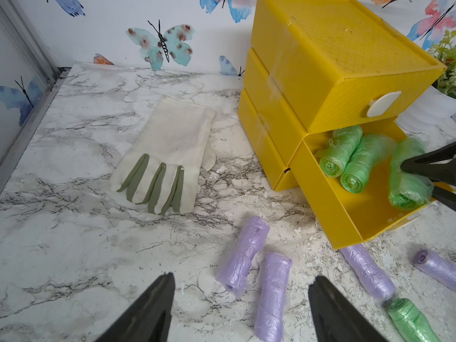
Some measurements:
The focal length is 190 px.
Where along the depth axis is the pulled-out drawer at column 325, row 207, counting from the camera? Answer: ~10.2 inches
How much lateral travel brings the tool tip in line with the pulled-out drawer at column 325, row 207? Answer: 4.5 inches to the right
